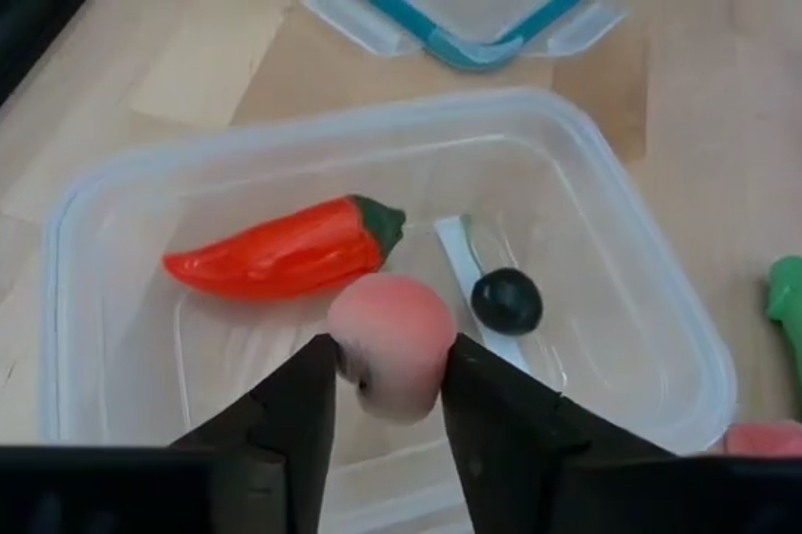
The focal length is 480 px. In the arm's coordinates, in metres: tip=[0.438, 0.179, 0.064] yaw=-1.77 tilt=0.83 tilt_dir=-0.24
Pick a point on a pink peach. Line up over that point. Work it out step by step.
Pink peach: at (391, 344)
Spot straight below the gripper: (392, 355)
Gap right in the picture ≈ -0.002 m
Gap up in the picture ≈ -0.001 m
Picture right, in the arm's axes = (cos(yaw), sin(yaw)) = (cos(-1.77), sin(-1.77)) = (-0.198, -0.980)
Picture up, in the arm's axes = (-sin(yaw), cos(yaw)) = (0.980, -0.198)
Move = gap right · picture right + gap up · picture up = -0.002 · (-0.198, -0.980) + (-0.001) · (0.980, -0.198) = (-0.001, 0.002) m
New position = tip + move = (0.438, 0.179) + (-0.001, 0.002) = (0.437, 0.181) m
Distance to move = √((-0.001)² + 0.002²) = 0.002 m
Already lined up (within 0.02 m)? 0.002 < 0.02, so yes
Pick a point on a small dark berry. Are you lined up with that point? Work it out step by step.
Small dark berry: at (505, 301)
Spot straight below the gripper: (392, 355)
Gap right in the picture ≈ 0.045 m
Gap up in the picture ≈ 0.034 m
Picture right, in the arm's axes = (cos(yaw), sin(yaw)) = (cos(-1.77), sin(-1.77)) = (-0.198, -0.980)
Picture up, in the arm's axes = (-sin(yaw), cos(yaw)) = (0.980, -0.198)
Move = gap right · picture right + gap up · picture up = 0.045 · (-0.198, -0.980) + 0.034 · (0.980, -0.198) = (0.024, -0.051) m
New position = tip + move = (0.438, 0.179) + (0.024, -0.051) = (0.462, 0.128) m
Distance to move = √(0.024² + (-0.051)²) = 0.056 m
Lined up (within 0.02 m)? 0.056 ≥ 0.02, so no
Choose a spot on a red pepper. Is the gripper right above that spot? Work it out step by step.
Red pepper: at (276, 254)
Spot straight below the gripper: (392, 355)
Gap right in the picture ≈ -0.033 m
Gap up in the picture ≈ 0.047 m
Picture right, in the arm's axes = (cos(yaw), sin(yaw)) = (cos(-1.77), sin(-1.77)) = (-0.198, -0.980)
Picture up, in the arm's axes = (-sin(yaw), cos(yaw)) = (0.980, -0.198)
Move = gap right · picture right + gap up · picture up = -0.033 · (-0.198, -0.980) + 0.047 · (0.980, -0.198) = (0.053, 0.023) m
New position = tip + move = (0.438, 0.179) + (0.053, 0.023) = (0.491, 0.202) m
Distance to move = √(0.053² + 0.023²) = 0.058 m
Lined up (within 0.02 m)? 0.058 ≥ 0.02, so no
